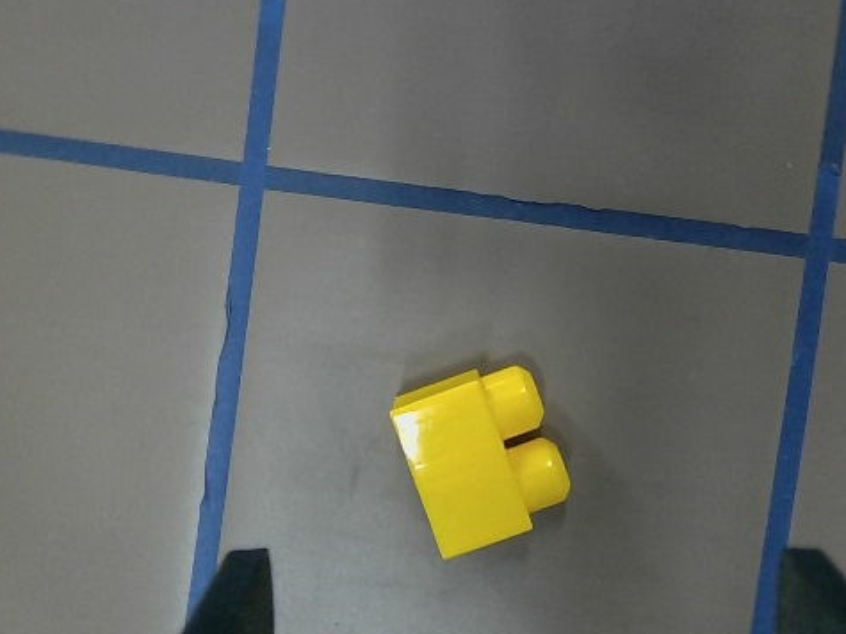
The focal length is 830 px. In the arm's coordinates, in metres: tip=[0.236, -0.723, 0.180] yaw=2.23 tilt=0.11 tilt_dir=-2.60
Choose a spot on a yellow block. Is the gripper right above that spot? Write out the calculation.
Yellow block: at (479, 485)
Where the gripper would land: (496, 413)
Offset right in the image ≈ -0.007 m
Offset up in the image ≈ -0.027 m
Image right, in the arm's axes = (cos(yaw), sin(yaw)) = (cos(2.23), sin(2.23)) = (-0.612, 0.790)
Image up, in the arm's axes = (-sin(yaw), cos(yaw)) = (-0.790, -0.612)
Move = offset right * image right + offset up * image up = -0.007 * (-0.612, 0.790) + (-0.027) * (-0.790, -0.612) = (0.026, 0.011) m
New position = tip + move = (0.236, -0.723) + (0.026, 0.011) = (0.262, -0.712) m
Distance to move = sqrt(0.026^2 + 0.011^2) = 0.028 m
Lined up (within 0.02 m)? 0.028 >= 0.02, so no
